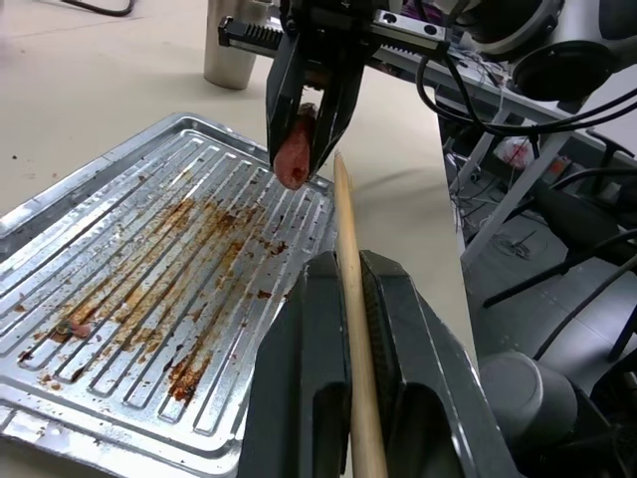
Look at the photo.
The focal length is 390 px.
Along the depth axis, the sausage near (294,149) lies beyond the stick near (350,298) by 4 inches.
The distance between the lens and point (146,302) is 7 inches.
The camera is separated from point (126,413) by 5 inches.
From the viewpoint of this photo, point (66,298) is 6 inches away.
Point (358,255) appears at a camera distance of 4 inches.
